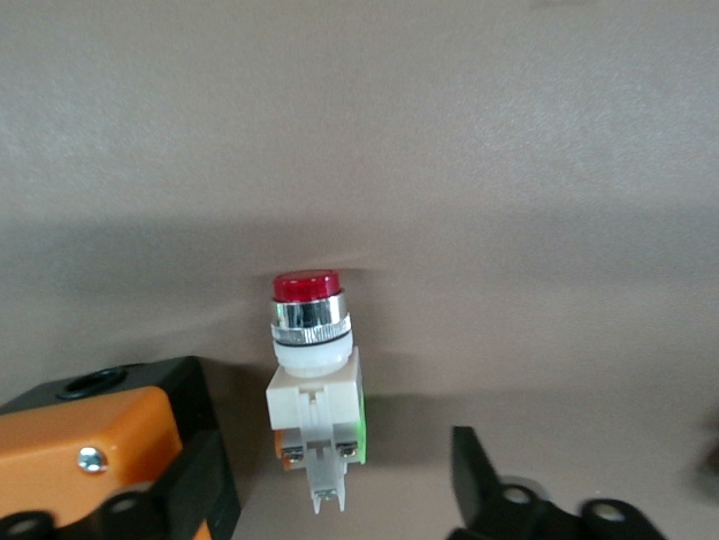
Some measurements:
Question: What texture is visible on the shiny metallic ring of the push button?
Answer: The metallic ring has a band of fine ridges along its lower edge.

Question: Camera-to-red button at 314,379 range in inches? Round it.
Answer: Measured from the camera, the red button at 314,379 is 6 in away.

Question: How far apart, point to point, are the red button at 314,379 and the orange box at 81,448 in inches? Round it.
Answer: From the red button at 314,379 to the orange box at 81,448 it is 3 in.

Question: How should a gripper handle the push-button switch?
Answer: It is advisable to grasp the switch gently by its body and to avoid pressing the cap or straining the terminals.

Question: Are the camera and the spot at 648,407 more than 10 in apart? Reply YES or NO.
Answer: NO

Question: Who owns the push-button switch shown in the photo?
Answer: The photo does not show who owns the push-button switch, so this cannot be determined.

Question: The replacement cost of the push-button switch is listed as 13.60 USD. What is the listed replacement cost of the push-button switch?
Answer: The listed replacement cost of the push-button switch is 13.60 USD.

